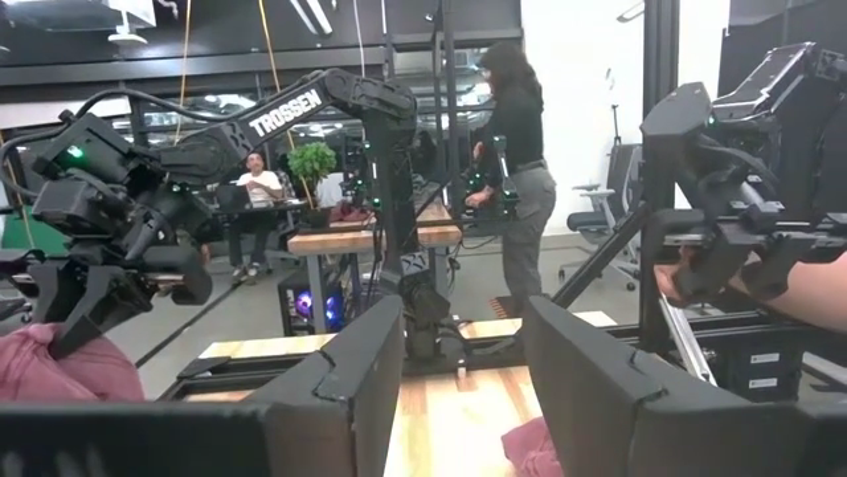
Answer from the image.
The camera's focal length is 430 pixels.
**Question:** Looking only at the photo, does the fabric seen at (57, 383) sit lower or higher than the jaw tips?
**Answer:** lower

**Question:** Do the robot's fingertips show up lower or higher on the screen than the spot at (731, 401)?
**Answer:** higher

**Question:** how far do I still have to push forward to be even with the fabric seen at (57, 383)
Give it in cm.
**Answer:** 15.4 cm

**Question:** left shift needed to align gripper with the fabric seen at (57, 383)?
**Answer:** yep

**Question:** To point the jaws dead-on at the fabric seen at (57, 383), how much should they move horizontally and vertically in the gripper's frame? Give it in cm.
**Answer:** left 27.5 cm; down 14.3 cm

